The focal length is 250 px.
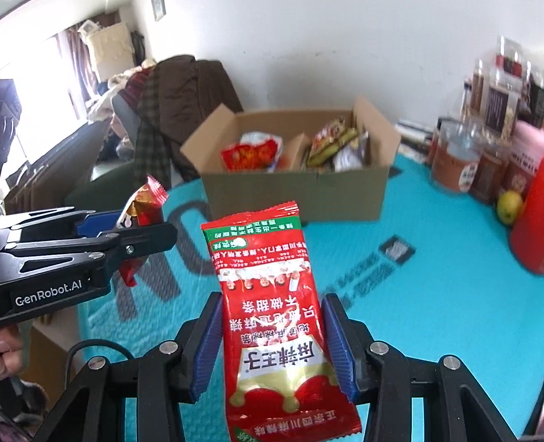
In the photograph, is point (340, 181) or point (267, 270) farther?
point (340, 181)

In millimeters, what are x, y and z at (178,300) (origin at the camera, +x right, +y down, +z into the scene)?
(-105, 88, 260)

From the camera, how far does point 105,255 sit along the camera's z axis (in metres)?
0.094

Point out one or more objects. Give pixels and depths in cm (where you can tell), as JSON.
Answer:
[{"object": "long red snack pack", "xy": [276, 321], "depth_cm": 10.7}, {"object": "small yellow-green fruit", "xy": [508, 205]}]

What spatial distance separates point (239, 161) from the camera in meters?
0.384

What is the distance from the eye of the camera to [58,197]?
72.0cm

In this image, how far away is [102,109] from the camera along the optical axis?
139.3 centimetres

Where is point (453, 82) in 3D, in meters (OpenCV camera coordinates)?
(0.391, -0.308, 0.383)

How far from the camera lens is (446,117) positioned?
0.371 metres

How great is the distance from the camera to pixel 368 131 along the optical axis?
35.1 cm

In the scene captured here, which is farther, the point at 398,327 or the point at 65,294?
the point at 398,327

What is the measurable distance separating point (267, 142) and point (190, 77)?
0.631 m

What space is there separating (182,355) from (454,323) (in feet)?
0.853

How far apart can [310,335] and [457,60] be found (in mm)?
596

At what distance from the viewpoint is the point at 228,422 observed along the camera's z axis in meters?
0.082

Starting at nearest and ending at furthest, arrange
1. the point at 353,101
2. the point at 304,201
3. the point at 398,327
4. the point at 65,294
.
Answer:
the point at 65,294, the point at 398,327, the point at 304,201, the point at 353,101

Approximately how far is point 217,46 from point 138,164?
77.3cm

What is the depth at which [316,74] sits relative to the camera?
69.7 cm
